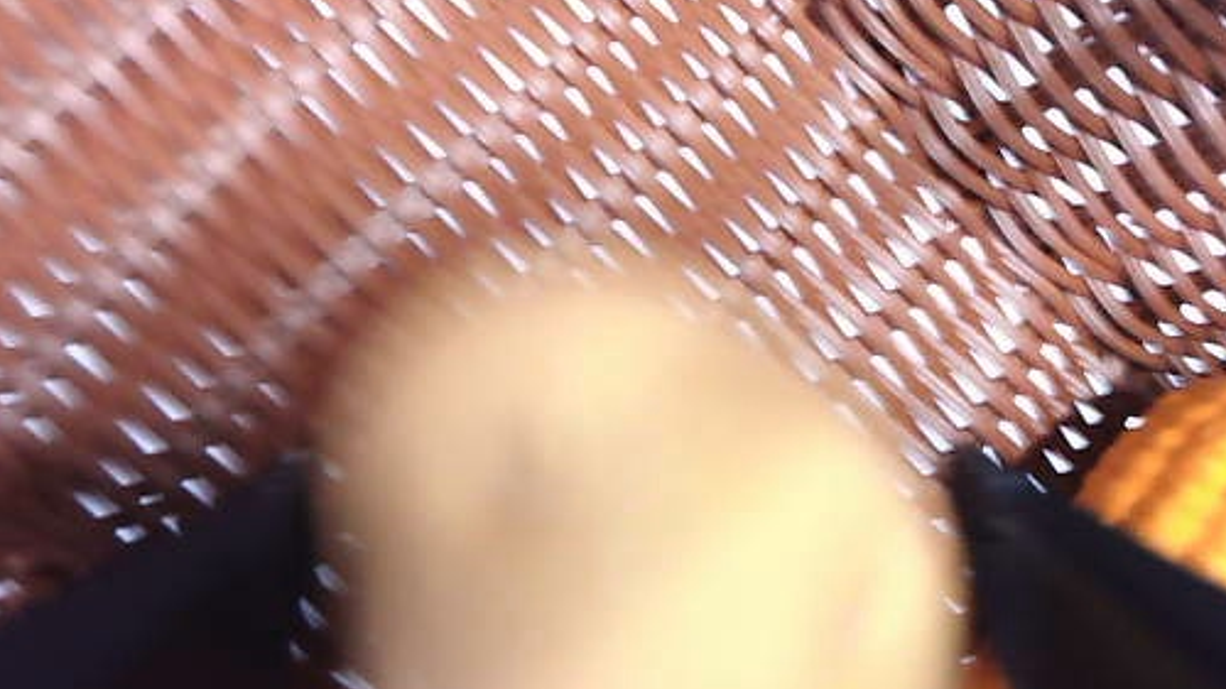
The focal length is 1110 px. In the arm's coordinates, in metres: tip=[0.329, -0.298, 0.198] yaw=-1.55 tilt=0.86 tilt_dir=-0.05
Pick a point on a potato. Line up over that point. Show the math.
Potato: at (636, 579)
Spot straight below the gripper: (640, 484)
Gap right in the image ≈ -0.002 m
Gap up in the image ≈ -0.016 m
Image right, in the arm's axes = (cos(yaw), sin(yaw)) = (cos(-1.55), sin(-1.55)) = (0.021, -1.000)
Image up, in the arm's axes = (-sin(yaw), cos(yaw)) = (1.000, 0.021)
Move = gap right · image right + gap up · image up = -0.002 · (0.021, -1.000) + (-0.016) · (1.000, 0.021) = (-0.016, 0.002) m
New position = tip + move = (0.329, -0.298) + (-0.016, 0.002) = (0.313, -0.296) m
Distance to move = √((-0.016)² + 0.002²) = 0.016 m
Lined up already (within 0.02 m)? 0.016 < 0.02, so yes
